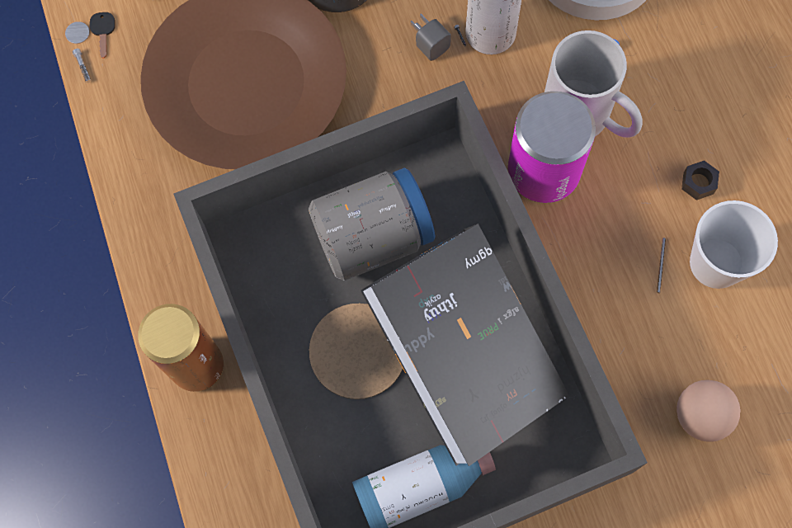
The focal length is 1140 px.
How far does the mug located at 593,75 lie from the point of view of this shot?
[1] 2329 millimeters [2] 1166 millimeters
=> 2
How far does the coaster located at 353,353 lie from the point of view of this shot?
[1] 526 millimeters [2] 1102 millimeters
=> 2
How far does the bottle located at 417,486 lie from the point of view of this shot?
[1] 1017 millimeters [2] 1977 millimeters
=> 1
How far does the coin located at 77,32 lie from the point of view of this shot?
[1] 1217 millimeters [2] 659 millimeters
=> 1
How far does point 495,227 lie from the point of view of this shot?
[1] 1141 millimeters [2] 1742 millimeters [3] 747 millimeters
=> 1
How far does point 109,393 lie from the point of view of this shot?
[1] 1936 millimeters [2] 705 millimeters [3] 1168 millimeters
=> 1
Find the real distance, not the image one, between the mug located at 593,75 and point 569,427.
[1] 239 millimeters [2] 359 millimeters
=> 2
